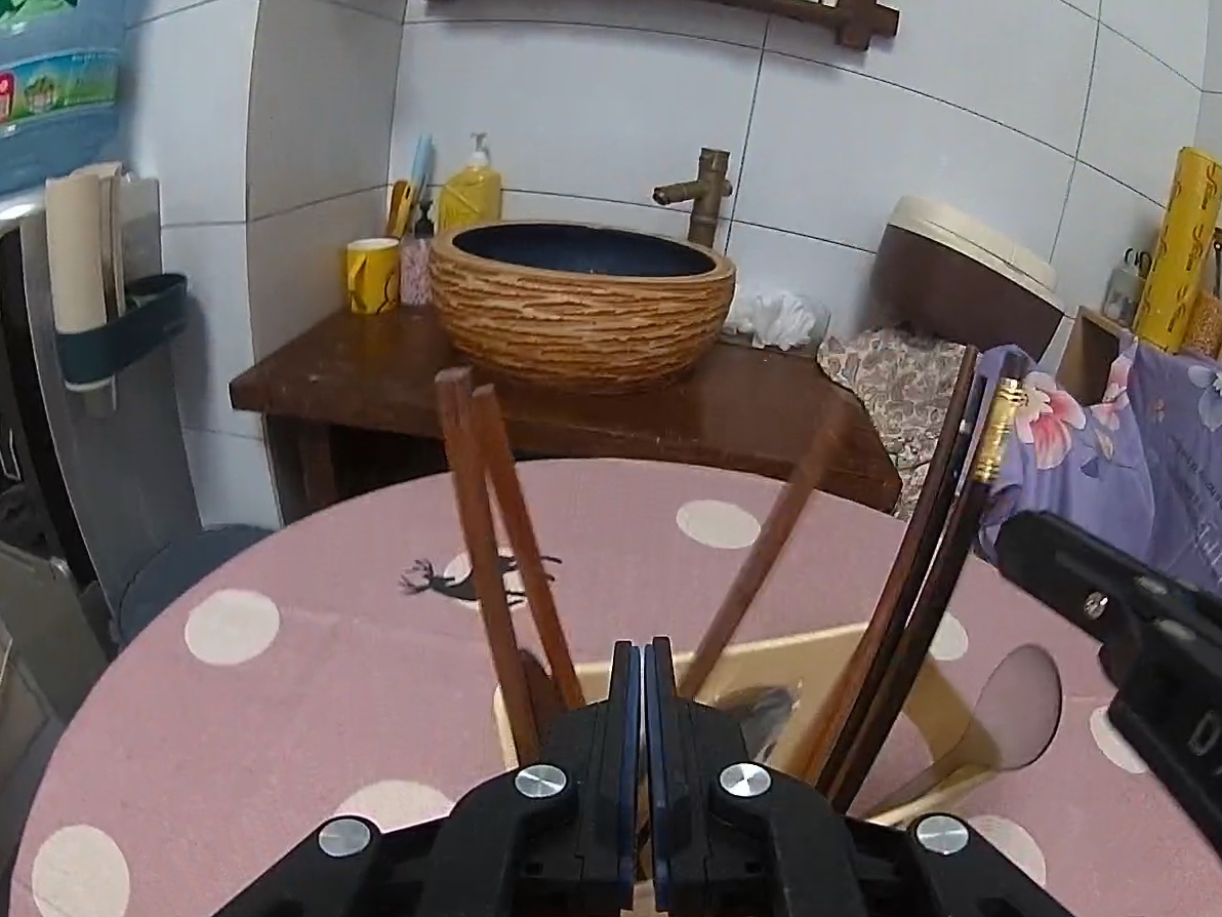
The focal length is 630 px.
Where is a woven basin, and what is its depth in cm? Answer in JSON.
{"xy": [545, 302], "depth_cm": 59.8}
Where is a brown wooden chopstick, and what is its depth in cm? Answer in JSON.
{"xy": [802, 473], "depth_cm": 57.1}
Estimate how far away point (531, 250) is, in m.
0.848
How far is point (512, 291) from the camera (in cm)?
59.8
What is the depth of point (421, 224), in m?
0.845
